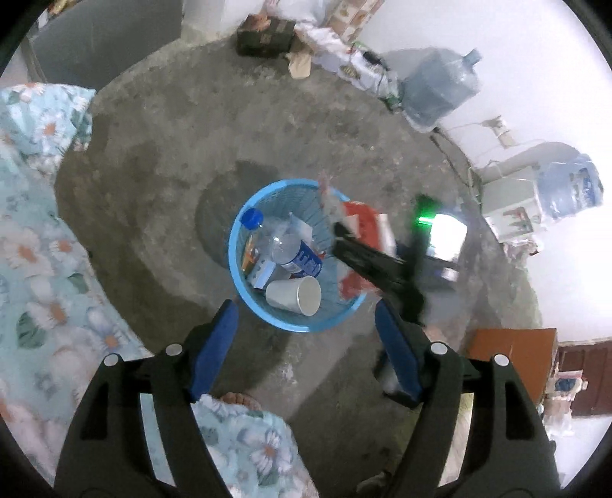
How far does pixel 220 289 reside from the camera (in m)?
0.516

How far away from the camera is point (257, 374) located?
50.9cm

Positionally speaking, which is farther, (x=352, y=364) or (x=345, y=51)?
(x=345, y=51)

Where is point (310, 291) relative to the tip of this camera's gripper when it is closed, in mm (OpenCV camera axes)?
(6, 50, 283)

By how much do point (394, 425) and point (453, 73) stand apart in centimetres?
134.1

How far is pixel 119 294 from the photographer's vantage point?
0.418 meters

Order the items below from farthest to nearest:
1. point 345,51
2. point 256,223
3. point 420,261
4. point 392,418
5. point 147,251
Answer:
1. point 345,51
2. point 392,418
3. point 147,251
4. point 256,223
5. point 420,261

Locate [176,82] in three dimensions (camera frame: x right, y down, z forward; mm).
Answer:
(-431, -529, 549)

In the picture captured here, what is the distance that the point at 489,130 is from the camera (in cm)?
82.0

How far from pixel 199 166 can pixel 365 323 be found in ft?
2.074

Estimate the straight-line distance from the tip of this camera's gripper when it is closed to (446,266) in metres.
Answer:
0.192

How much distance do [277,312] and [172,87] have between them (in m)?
0.751

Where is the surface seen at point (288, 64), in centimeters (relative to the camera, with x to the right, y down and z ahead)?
(-6.9, -68.6, 70.8)

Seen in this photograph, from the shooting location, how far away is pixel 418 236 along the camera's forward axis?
21.6 centimetres

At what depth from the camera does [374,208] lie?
0.711 m

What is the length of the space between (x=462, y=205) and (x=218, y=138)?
41.18 inches

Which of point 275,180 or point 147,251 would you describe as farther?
point 275,180

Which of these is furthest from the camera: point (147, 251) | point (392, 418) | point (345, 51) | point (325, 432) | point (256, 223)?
point (345, 51)

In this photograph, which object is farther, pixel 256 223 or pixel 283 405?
pixel 283 405

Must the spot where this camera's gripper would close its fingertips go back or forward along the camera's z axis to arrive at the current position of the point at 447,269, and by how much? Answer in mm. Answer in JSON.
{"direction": "forward", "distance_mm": 108}

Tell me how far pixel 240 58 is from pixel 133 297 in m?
0.861

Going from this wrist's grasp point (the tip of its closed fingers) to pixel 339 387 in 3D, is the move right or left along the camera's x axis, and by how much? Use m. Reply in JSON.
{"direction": "right", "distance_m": 0.093}

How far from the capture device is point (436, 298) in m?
0.211

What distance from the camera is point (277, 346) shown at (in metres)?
0.539

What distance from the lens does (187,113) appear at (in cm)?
55.1

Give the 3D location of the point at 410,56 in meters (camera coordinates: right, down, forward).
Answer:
(0.494, -0.894, 0.773)

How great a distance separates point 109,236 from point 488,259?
153.1cm
